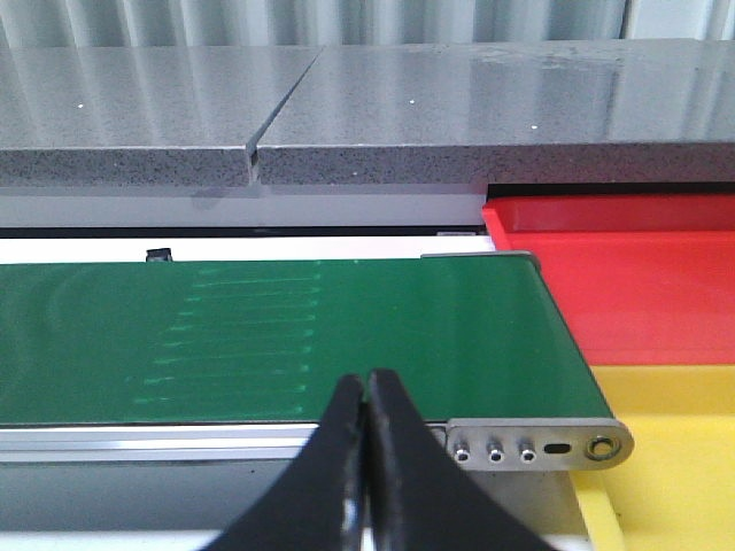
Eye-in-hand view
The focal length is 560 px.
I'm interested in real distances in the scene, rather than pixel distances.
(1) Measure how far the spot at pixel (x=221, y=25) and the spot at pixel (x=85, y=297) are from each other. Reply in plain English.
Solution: A straight line from the spot at pixel (x=221, y=25) to the spot at pixel (x=85, y=297) would be 0.873 metres long.
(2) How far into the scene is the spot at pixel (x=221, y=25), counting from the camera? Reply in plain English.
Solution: In camera coordinates, the spot at pixel (x=221, y=25) has a depth of 1.077 metres.
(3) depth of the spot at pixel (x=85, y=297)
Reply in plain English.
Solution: In this image, the depth of the spot at pixel (x=85, y=297) is roughly 0.348 metres.
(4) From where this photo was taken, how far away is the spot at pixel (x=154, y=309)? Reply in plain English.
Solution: From the lens, the spot at pixel (x=154, y=309) is about 0.336 metres away.
